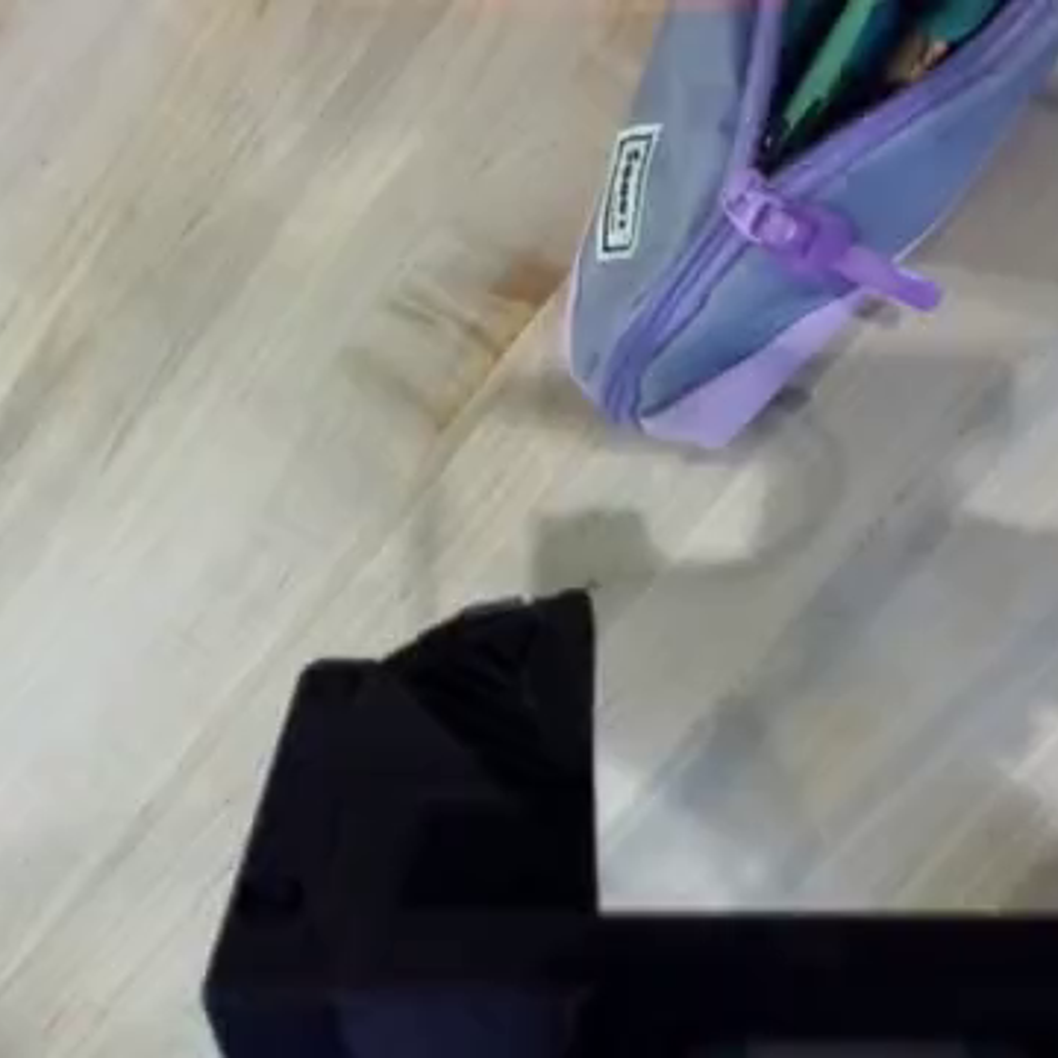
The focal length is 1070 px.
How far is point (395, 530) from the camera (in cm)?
39.0
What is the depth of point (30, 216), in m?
0.40
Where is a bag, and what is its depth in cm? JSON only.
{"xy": [733, 254], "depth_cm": 28.4}
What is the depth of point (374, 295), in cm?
38.5
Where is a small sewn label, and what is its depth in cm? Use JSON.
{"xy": [621, 216], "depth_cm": 31.6}
